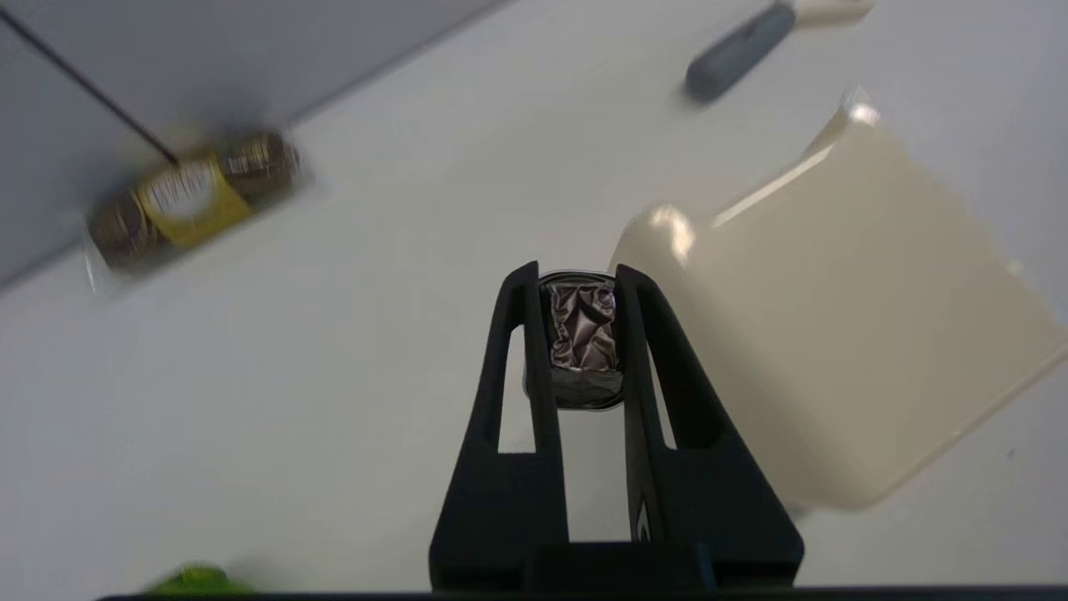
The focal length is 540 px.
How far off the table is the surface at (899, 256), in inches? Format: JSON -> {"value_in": 3.8}
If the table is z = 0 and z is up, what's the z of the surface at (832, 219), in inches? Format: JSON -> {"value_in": 3.8}
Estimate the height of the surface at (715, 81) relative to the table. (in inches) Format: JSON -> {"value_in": 0.6}
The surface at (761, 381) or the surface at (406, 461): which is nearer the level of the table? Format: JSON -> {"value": "surface at (406, 461)"}
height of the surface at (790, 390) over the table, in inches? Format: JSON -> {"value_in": 3.7}
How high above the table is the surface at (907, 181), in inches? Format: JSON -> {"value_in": 3.8}
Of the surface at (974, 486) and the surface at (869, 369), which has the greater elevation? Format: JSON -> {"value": "surface at (869, 369)"}
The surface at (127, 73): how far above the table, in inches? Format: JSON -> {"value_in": 3.0}
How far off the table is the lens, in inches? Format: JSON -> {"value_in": 10.8}
